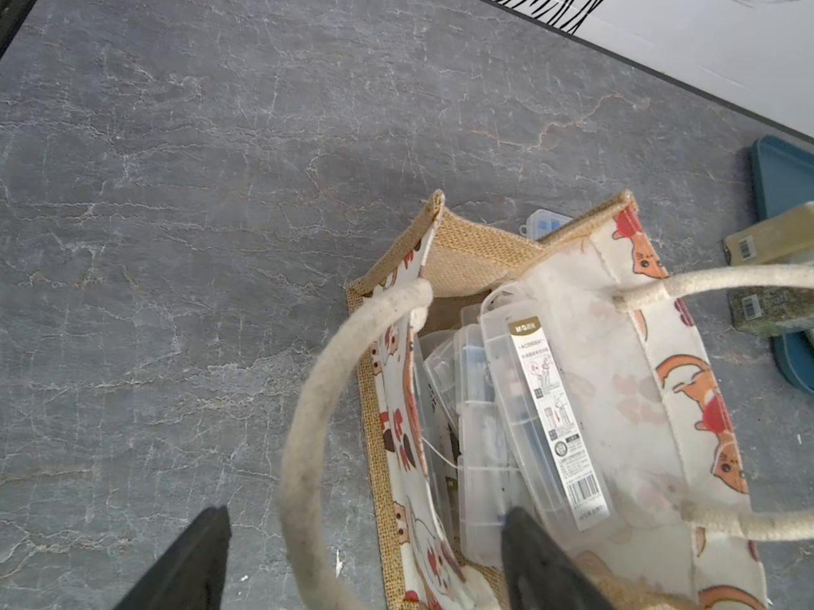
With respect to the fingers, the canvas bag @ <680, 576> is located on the right.
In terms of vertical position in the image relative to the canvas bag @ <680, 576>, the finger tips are further up.
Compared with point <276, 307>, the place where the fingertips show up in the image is lower.
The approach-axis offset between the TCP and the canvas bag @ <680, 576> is 0.069 metres.
